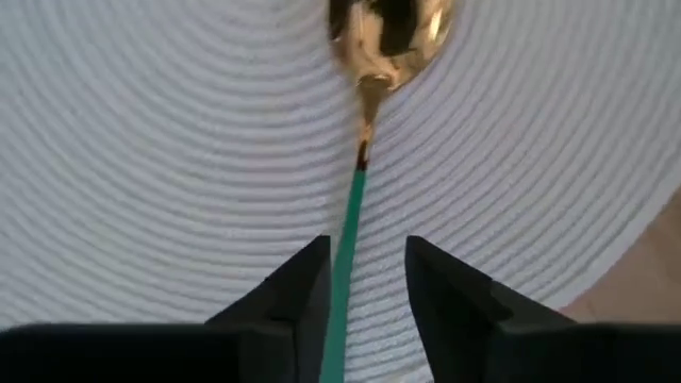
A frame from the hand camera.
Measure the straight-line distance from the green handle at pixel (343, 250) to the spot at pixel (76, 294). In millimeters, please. 110 mm.
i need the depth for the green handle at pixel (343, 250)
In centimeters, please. 13.5 cm.
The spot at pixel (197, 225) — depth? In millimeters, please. 134 mm.
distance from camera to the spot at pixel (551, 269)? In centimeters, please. 13.8 cm.
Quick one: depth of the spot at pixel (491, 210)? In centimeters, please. 13.4 cm.
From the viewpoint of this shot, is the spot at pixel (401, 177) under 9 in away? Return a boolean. True
